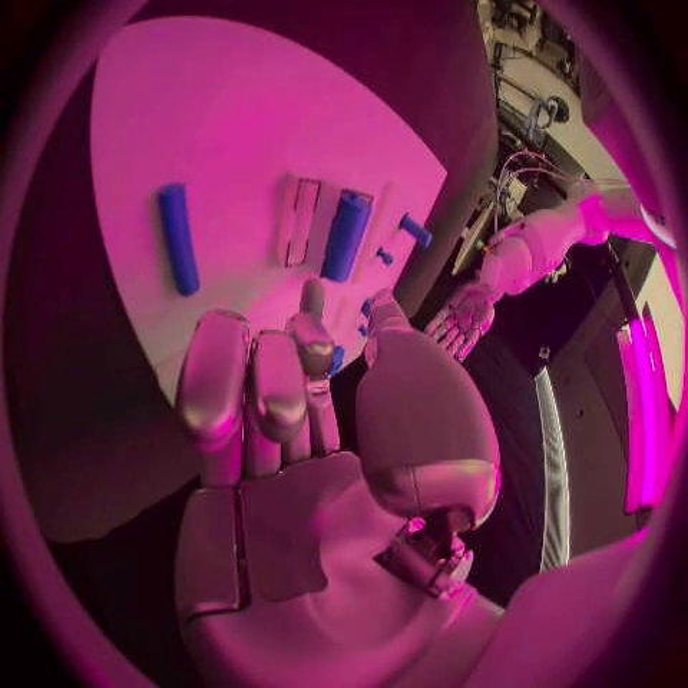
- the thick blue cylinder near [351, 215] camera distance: 13 centimeters.
